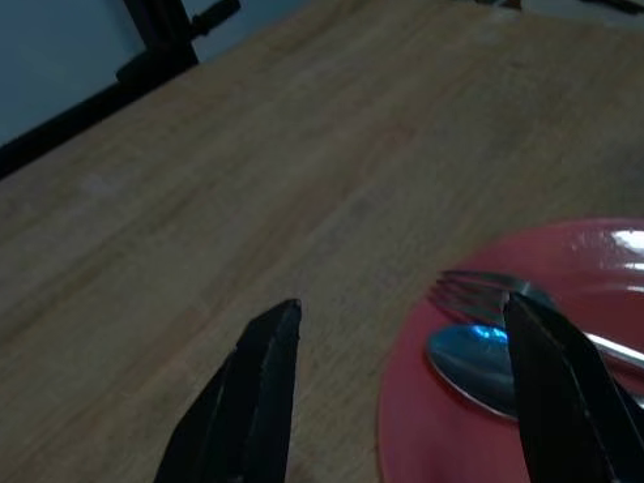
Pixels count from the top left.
[INFO] proximity winner the spot at <18, 379> vs the spot at <525, 17>: spot at <18, 379>
[INFO] more remote of the spot at <395, 163> and the spot at <591, 191>: spot at <395, 163>
[INFO] measured distance the spot at <175, 244> to the spot at <635, 43> (cm): 36.7
[INFO] camera-to-spot at <175, 244> distance (cm): 33.0
[INFO] measured depth of the spot at <119, 418> (cm): 25.2
[INFO] distance from camera to the spot at <635, 43> (cm): 39.3
[INFO] distance between the spot at <395, 163> and the spot at <525, 17> (cm): 22.2
